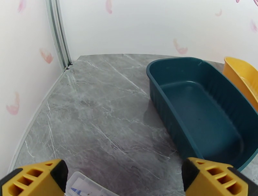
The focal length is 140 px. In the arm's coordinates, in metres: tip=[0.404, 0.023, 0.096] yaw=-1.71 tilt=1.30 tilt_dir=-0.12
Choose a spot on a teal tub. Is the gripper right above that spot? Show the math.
Teal tub: pixel (200, 109)
Spot straight below the gripper: (129, 188)
Error right in the image: about 0.143 m
Error up in the image: about 0.130 m
Image right, in the arm's axes = (cos(yaw), sin(yaw)) = (cos(-1.71), sin(-1.71)) = (-0.139, -0.990)
Image up, in the arm's axes = (-sin(yaw), cos(yaw)) = (0.990, -0.139)
Move = error right * image right + error up * image up = 0.143 * (-0.139, -0.990) + 0.130 * (0.990, -0.139) = (0.109, -0.160) m
Goal = tip + move = (0.404, 0.023) + (0.109, -0.160) = (0.513, -0.137) m
Length of the move = sqrt(0.109^2 + (-0.160)^2) = 0.194 m
Lined up (within 0.02 m)? 0.194 >= 0.02, so no
